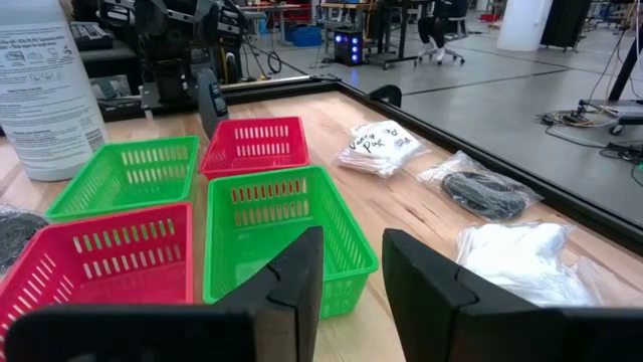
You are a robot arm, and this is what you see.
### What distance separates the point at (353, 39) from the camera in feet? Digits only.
16.4

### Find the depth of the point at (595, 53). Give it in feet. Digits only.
16.4

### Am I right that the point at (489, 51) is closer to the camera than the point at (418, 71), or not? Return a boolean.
false

